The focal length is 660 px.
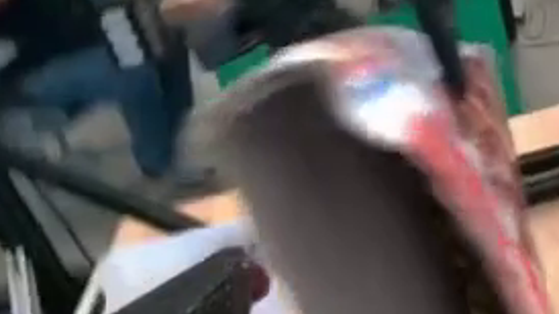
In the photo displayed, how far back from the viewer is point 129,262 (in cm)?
70.8

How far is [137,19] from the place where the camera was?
2127mm

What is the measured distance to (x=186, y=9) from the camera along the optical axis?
202.4cm

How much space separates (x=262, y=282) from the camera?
616 millimetres

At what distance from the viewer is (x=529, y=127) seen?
2.636ft

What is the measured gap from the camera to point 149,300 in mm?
87

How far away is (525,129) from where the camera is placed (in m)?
0.80

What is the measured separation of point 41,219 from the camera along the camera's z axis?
2.640ft

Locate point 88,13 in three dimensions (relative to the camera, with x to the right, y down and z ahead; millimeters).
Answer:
(-628, -482, 2323)

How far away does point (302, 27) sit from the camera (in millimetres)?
326

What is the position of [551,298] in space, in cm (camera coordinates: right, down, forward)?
(24.6, 12.8, 56.9)
